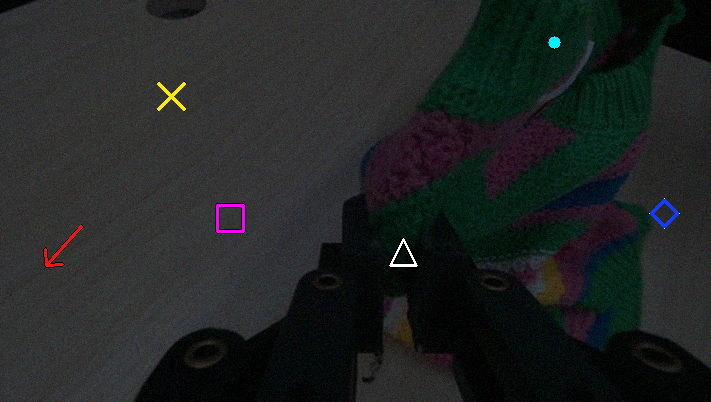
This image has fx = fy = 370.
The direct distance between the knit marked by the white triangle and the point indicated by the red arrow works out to 189 millimeters.
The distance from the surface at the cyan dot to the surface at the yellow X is 244 millimeters.
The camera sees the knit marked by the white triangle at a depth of 89 millimeters.
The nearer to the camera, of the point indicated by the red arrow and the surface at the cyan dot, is the surface at the cyan dot.
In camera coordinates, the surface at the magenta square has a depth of 201 millimeters.
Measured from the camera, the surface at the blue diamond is 226 millimeters away.
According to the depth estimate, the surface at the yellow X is 250 millimeters from the camera.
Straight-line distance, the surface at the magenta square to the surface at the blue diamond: 264 millimeters.
